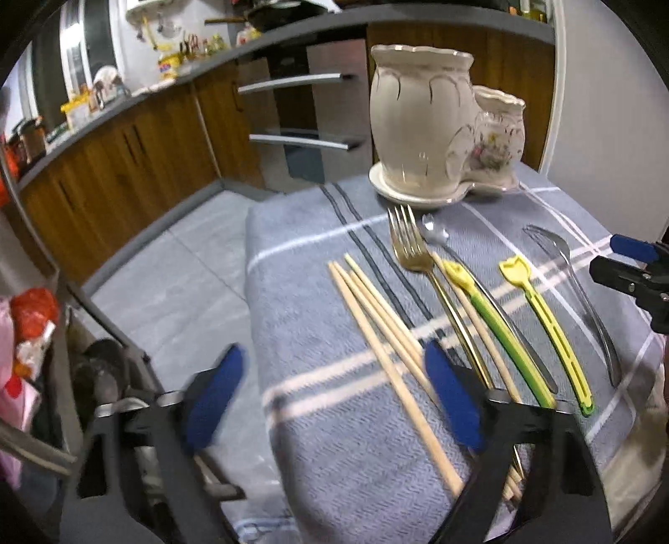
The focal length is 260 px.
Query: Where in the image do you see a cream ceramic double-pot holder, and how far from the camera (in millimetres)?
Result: (422, 125), 161mm
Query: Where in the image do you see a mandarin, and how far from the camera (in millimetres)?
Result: Can't see any mandarin
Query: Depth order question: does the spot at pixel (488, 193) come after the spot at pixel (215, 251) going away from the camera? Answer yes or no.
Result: No
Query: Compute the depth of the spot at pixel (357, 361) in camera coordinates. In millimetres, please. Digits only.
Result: 144
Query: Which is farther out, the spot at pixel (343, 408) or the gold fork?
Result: gold fork
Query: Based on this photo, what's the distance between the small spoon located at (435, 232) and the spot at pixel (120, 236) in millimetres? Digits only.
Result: 1484
